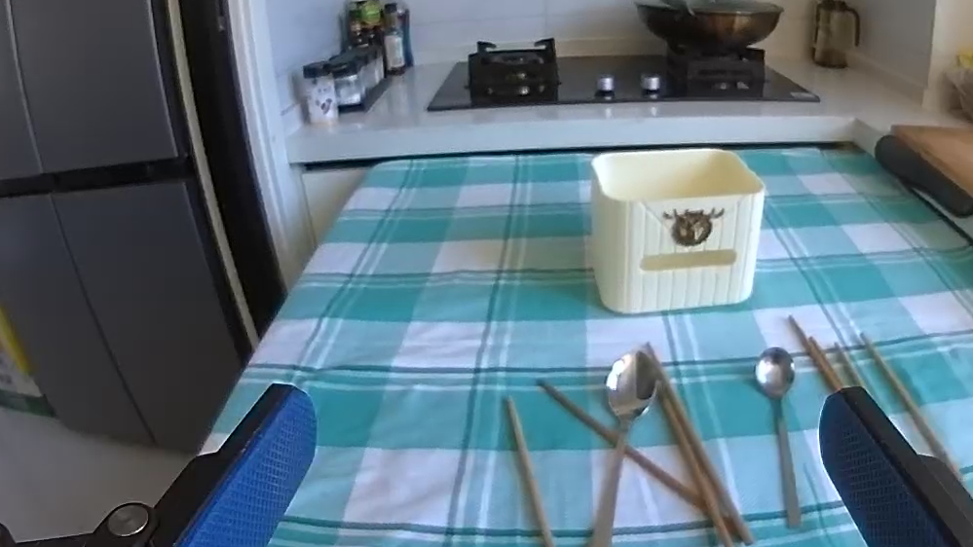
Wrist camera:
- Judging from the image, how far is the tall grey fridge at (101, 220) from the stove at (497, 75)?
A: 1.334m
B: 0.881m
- B
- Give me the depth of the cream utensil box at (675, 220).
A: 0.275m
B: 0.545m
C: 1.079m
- B
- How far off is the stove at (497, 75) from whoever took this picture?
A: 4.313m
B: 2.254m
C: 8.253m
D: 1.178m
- D
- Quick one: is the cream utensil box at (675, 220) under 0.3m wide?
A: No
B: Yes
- B
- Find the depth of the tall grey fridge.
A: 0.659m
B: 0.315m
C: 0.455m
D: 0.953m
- D
